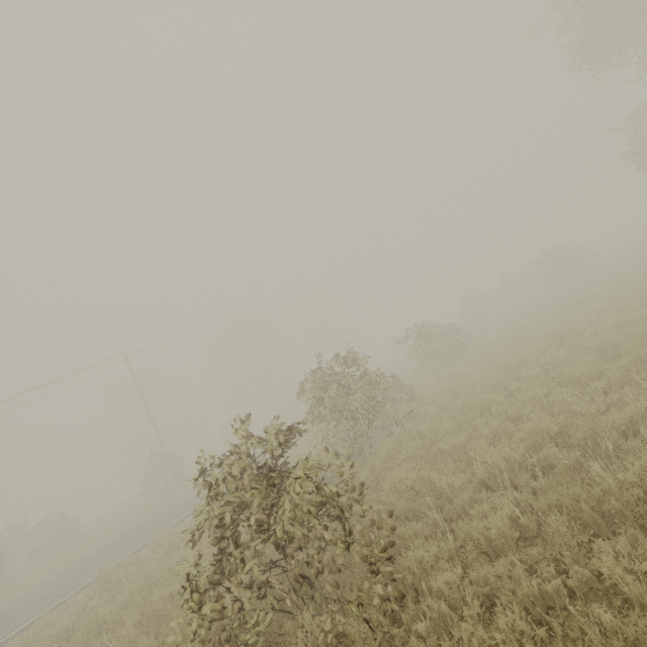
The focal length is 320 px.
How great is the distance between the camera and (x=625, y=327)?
30.6ft

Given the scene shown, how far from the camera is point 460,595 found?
3.89 meters

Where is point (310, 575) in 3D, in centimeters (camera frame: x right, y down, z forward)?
(-21, 425, 545)

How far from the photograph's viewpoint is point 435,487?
21.3 ft

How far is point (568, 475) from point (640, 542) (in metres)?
0.99

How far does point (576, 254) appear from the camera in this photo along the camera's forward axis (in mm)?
24703

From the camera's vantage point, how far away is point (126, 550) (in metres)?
13.4

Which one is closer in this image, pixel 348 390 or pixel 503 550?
pixel 503 550

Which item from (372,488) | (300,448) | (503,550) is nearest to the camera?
(503,550)

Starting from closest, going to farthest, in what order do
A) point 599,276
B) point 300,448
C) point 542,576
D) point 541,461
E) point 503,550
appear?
1. point 542,576
2. point 503,550
3. point 541,461
4. point 300,448
5. point 599,276

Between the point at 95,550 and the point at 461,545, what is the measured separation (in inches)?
786

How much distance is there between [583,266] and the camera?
2506 centimetres

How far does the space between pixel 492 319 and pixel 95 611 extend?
29.6 m

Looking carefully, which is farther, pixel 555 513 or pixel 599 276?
pixel 599 276

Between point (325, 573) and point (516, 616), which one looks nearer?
point (516, 616)

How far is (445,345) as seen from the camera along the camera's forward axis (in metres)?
18.2

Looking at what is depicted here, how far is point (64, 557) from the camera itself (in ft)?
59.9

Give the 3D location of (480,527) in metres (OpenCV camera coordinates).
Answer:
(2.18, 2.83, 4.49)

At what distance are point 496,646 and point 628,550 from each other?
172 centimetres

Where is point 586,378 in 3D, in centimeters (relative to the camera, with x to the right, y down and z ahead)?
(635, 133, 780)
